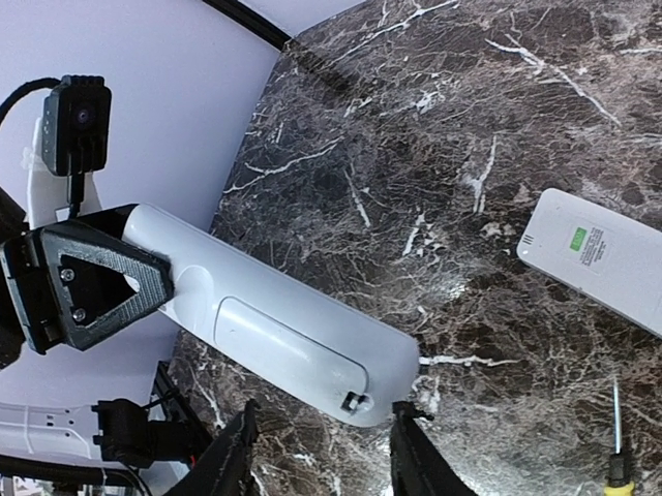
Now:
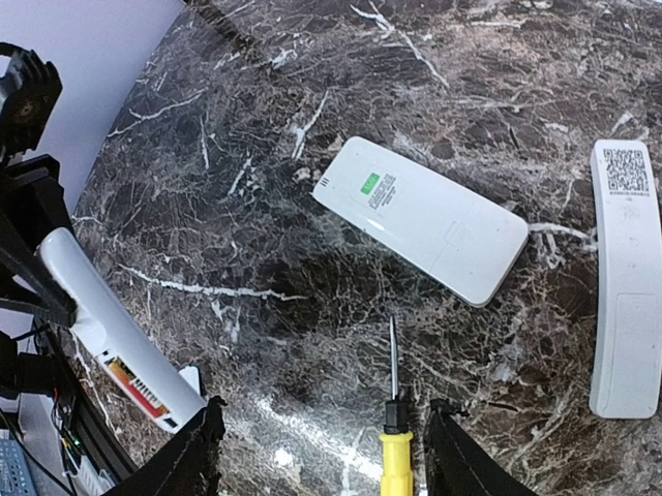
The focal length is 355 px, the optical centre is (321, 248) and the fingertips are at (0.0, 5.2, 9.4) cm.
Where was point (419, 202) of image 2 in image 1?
[632, 254]
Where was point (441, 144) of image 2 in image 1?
[629, 188]
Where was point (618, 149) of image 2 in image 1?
out of view
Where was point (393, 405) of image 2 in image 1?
[619, 459]
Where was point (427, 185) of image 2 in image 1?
[636, 236]
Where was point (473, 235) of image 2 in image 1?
out of view
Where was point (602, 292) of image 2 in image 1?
out of view
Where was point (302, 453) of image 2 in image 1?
out of view
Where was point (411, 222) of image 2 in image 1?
[626, 277]
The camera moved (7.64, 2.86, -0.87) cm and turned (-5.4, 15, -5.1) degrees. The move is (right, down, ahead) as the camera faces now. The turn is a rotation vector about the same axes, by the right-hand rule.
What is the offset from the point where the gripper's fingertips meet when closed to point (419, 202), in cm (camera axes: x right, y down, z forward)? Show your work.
Same point in image 1: (632, 254)
Lens distortion: too large to triangulate
Depth: about 20.3 cm
Right of the camera: about 5.8 cm
Down from the camera: about -2.8 cm
Offset = (right, down, depth) - fingertips = (5.8, -2.8, 20.3) - (0.0, 5.2, 9.4) = (5.8, -8.0, 10.9) cm
Would the fingertips close on that exact spot? no
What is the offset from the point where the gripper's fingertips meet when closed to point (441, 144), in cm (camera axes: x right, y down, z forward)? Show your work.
Same point in image 1: (629, 188)
Lens distortion: too large to triangulate
Depth: about 22.4 cm
Right of the camera: about 8.1 cm
Down from the camera: about -7.1 cm
Offset = (right, down, depth) - fingertips = (8.1, -7.1, 22.4) - (0.0, 5.2, 9.4) = (8.1, -12.3, 13.0) cm
Would the fingertips close on that exact spot? no
